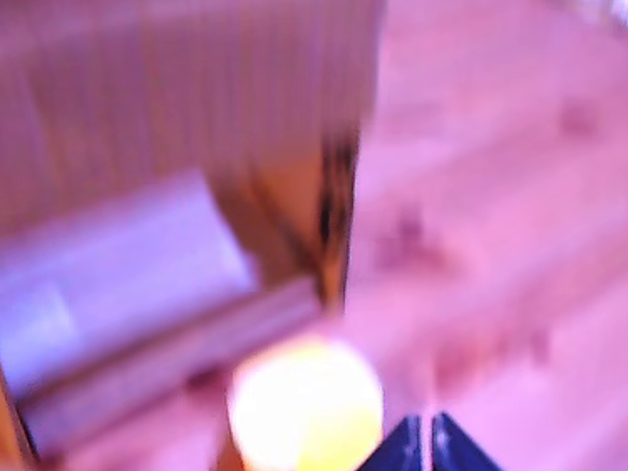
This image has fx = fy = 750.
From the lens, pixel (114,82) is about 8.6 inches away.
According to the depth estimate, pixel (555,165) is 16.9 inches from the camera.
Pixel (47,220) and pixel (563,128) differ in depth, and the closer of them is pixel (47,220).
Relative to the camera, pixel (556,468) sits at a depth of 11.1 inches.
